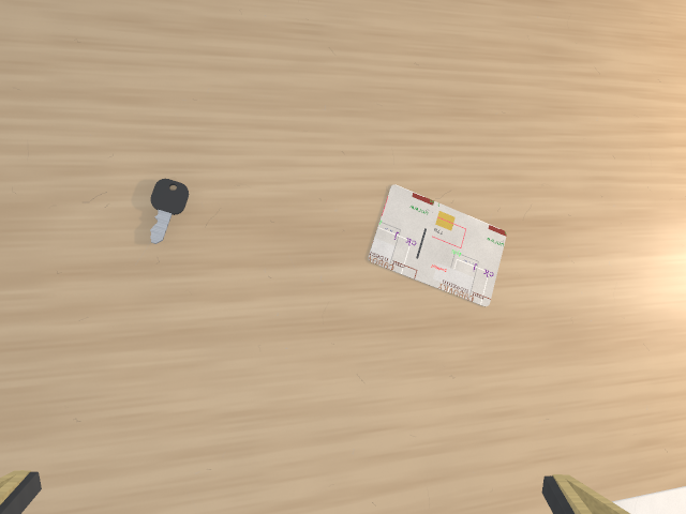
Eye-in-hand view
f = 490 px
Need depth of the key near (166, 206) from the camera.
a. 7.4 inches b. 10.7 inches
b
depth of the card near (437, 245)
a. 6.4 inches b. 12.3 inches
b
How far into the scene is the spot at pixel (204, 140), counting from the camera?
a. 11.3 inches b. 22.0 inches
a
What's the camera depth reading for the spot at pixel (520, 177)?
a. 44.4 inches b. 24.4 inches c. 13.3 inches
c
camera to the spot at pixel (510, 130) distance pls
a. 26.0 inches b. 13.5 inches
b
